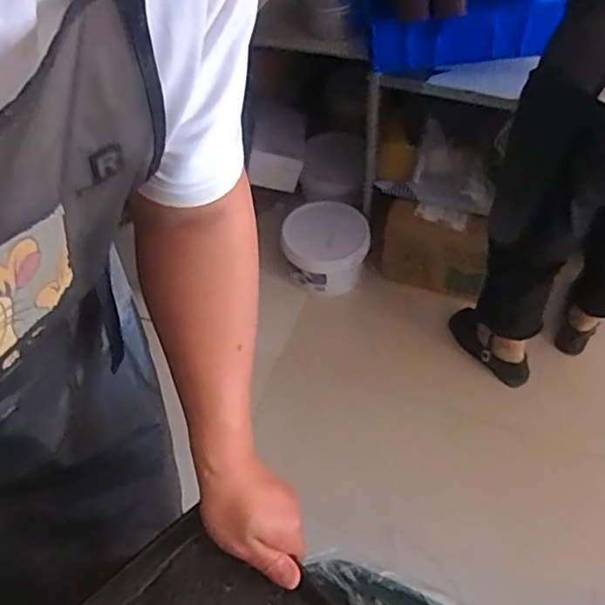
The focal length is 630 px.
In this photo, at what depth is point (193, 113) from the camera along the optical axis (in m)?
0.354

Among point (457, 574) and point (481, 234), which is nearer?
point (457, 574)

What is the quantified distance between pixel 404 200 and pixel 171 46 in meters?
1.312

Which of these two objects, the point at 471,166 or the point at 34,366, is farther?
the point at 471,166

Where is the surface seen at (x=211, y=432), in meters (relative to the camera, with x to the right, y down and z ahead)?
(-0.076, 0.108, 0.521)

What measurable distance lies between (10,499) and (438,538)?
41.90 inches

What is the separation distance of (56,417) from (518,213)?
78.1 centimetres

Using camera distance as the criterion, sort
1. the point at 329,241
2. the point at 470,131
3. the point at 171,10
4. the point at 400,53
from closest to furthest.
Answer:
the point at 171,10
the point at 400,53
the point at 470,131
the point at 329,241

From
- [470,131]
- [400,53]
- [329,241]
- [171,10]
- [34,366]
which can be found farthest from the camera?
[329,241]

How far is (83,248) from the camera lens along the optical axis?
14.19 inches

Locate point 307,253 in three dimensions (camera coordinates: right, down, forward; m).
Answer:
(0.013, -0.131, 1.670)

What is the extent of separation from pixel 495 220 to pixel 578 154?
0.197 metres

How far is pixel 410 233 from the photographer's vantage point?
1.576 metres

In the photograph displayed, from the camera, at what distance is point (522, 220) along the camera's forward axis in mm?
1014

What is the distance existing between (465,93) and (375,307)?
1.960 feet

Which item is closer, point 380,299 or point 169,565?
point 169,565

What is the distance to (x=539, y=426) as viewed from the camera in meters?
1.558

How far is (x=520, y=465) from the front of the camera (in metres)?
1.515

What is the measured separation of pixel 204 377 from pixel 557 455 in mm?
1262

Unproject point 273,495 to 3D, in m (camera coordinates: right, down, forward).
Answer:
(-0.025, 0.164, 0.532)

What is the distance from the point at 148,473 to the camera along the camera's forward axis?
2.519 ft

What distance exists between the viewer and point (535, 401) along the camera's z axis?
158.8 cm

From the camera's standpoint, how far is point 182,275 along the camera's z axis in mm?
504
